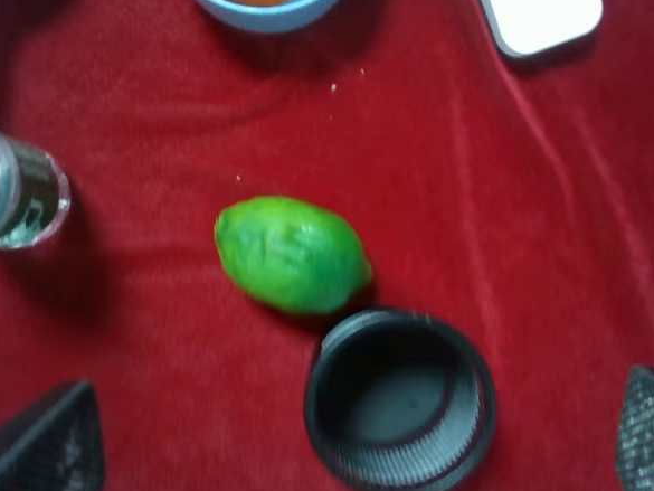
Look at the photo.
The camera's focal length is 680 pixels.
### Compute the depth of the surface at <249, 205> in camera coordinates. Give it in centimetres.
Maybe 36.7 cm.

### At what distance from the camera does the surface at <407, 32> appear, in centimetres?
It's 41.2 cm away.

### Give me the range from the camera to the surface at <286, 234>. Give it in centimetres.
Around 35.6 cm.

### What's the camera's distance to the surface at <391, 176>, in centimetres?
The depth is 41.3 cm.

